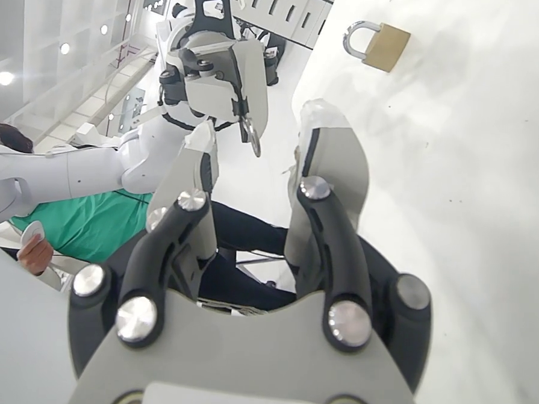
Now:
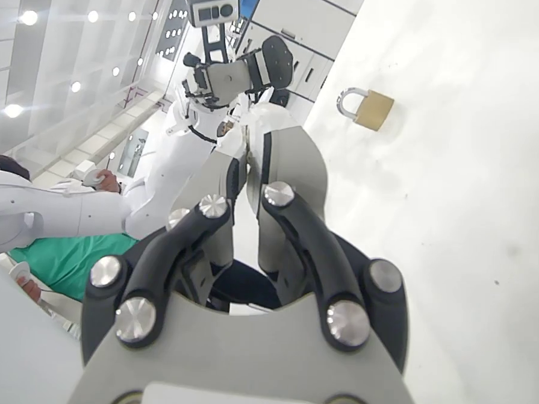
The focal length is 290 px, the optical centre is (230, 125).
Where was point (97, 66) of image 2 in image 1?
[84, 25]
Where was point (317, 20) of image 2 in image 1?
out of view
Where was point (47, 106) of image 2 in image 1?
[38, 71]
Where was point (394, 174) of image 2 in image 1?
[413, 120]
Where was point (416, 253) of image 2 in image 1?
[441, 211]
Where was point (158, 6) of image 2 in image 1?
out of view
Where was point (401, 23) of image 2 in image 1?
out of view
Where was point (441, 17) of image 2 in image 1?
out of view
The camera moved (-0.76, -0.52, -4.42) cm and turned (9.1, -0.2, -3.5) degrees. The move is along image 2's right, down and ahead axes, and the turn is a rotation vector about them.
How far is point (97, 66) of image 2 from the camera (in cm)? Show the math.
Same point in image 1: (84, 25)
Lens distortion: small
Corrected for the turn = (84, 25) rotated by (-9.1, 0.2, 3.5) degrees = (96, 66)
Parallax in x = 96 - 97 = -1 px, too small to triangulate
Depth by eye ≈ 536.2 cm
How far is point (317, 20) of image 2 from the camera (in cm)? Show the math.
Same point in image 1: out of view, so can't triangulate
Depth by eye ≈ 234.7 cm
